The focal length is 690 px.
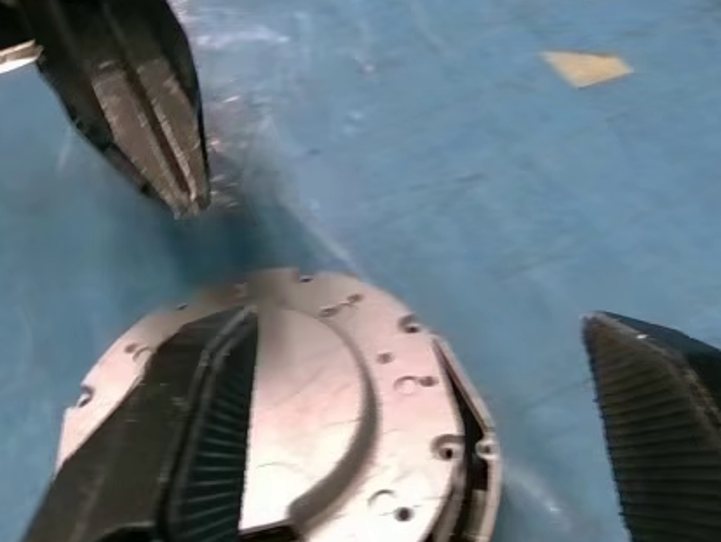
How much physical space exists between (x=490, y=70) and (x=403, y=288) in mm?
112

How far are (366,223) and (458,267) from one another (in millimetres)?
37

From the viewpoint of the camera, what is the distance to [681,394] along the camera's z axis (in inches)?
3.06

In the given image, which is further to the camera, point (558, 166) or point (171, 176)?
point (558, 166)

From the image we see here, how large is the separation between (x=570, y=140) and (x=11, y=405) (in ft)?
0.690

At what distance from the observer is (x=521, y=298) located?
0.215 metres

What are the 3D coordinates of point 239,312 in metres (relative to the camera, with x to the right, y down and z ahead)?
(-0.017, 0.006, 0.099)

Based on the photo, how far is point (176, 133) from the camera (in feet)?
0.467

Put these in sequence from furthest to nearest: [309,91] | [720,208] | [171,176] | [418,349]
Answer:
[309,91] > [720,208] > [418,349] > [171,176]

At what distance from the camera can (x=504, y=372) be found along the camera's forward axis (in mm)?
201

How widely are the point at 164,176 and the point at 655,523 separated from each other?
0.105m

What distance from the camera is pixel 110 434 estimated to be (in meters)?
0.068

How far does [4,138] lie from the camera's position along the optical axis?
0.299 meters

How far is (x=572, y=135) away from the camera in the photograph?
25.3 centimetres

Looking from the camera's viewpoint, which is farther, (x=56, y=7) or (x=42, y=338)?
(x=42, y=338)

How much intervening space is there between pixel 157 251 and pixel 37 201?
0.065 metres

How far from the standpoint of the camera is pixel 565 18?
29.5 cm

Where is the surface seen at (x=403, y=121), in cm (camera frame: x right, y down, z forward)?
(1.7, -5.8, 26.9)

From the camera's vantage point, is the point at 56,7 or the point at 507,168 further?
the point at 507,168

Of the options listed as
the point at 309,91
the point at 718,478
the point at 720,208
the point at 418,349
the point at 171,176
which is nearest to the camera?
the point at 718,478

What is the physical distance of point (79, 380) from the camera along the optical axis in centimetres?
21.8

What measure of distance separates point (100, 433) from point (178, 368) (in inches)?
0.45

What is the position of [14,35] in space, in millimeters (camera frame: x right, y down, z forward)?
(-84, -57, 164)
